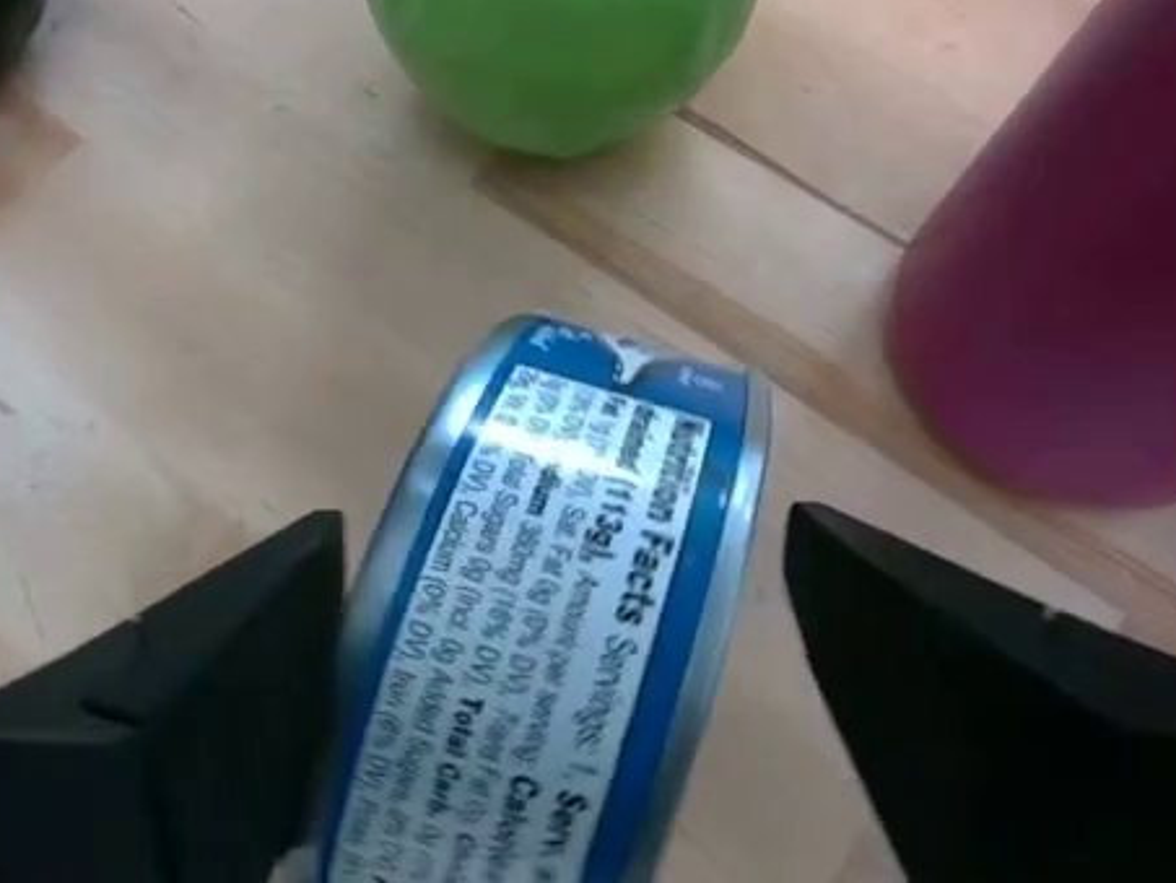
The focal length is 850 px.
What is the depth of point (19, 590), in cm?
16.2
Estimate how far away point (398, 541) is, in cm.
7.9
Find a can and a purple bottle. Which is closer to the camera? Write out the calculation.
Can: at (551, 575), depth: about 7.6 cm
Purple bottle: at (1117, 312), depth: about 11.5 cm
Compare the depths: 7.6 < 11.5
Closer to the camera: can
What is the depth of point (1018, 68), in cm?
19.8
